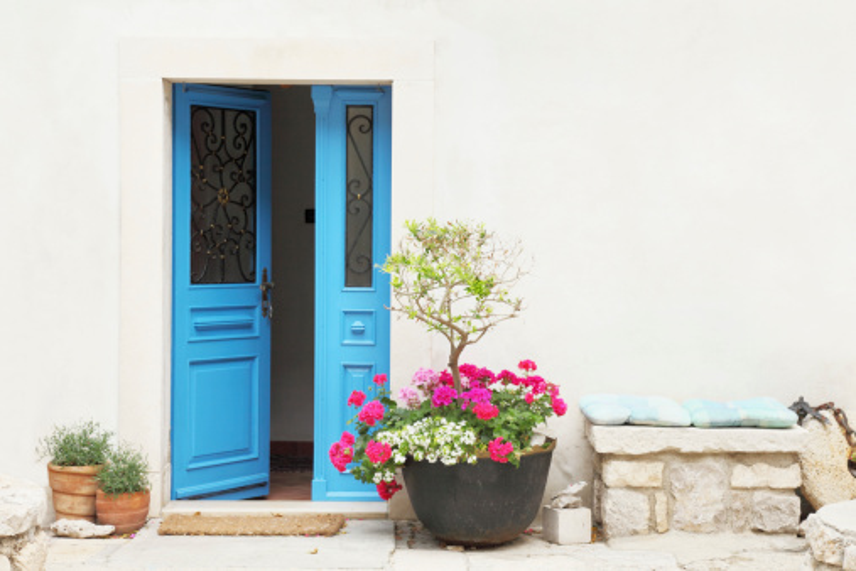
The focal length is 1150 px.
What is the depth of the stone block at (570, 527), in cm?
591.0
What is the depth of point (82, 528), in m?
5.953
